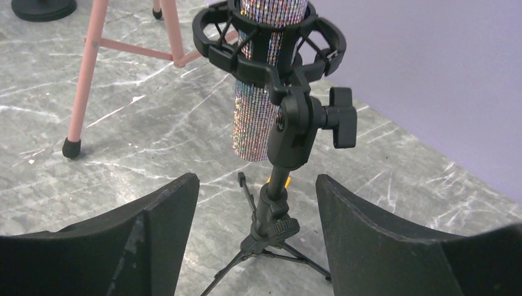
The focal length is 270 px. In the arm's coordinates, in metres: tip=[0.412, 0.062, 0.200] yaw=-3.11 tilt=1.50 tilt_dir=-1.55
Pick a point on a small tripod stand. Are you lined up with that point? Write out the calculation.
Small tripod stand: at (303, 116)
Going straight down, the gripper lands at: (246, 241)
Offset right in the image: about 0.018 m
Offset up in the image: about 0.011 m
Image right, in the arm's axes = (cos(yaw), sin(yaw)) = (cos(-3.11), sin(-3.11)) = (-1.000, -0.032)
Image up, in the arm's axes = (-sin(yaw), cos(yaw)) = (0.032, -1.000)
Move = offset right * image right + offset up * image up = 0.018 * (-1.000, -0.032) + 0.011 * (0.032, -1.000) = (-0.018, -0.012) m
Goal = tip + move = (0.412, 0.062) + (-0.018, -0.012) = (0.394, 0.050) m
Distance to move = sqrt((-0.018)^2 + (-0.012)^2) = 0.022 m
Lined up (within 0.02 m)? 0.022 >= 0.02, so no
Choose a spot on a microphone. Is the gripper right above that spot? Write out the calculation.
Microphone: at (277, 13)
Going straight down, the gripper lands at: (246, 241)
Offset right in the image: about 0.006 m
Offset up in the image: about 0.072 m
Image right, in the arm's axes = (cos(yaw), sin(yaw)) = (cos(-3.11), sin(-3.11)) = (-1.000, -0.032)
Image up, in the arm's axes = (-sin(yaw), cos(yaw)) = (0.032, -1.000)
Move = offset right * image right + offset up * image up = 0.006 * (-1.000, -0.032) + 0.072 * (0.032, -1.000) = (-0.004, -0.072) m
Goal = tip + move = (0.412, 0.062) + (-0.004, -0.072) = (0.408, -0.010) m
Distance to move = sqrt((-0.004)^2 + (-0.072)^2) = 0.072 m
Lined up (within 0.02 m)? 0.072 >= 0.02, so no
